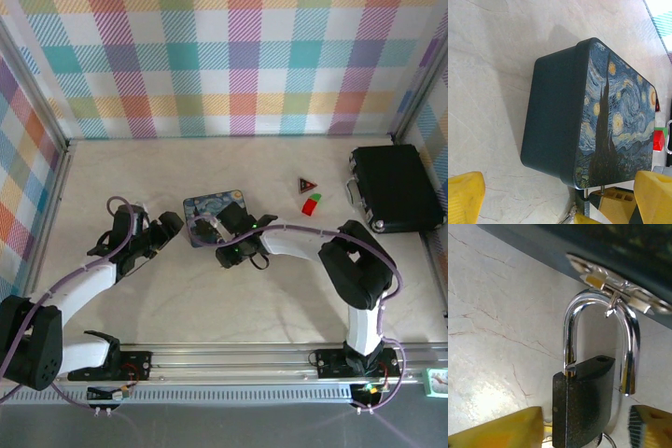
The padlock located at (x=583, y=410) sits 0.7 cm from the gripper's fingertips.
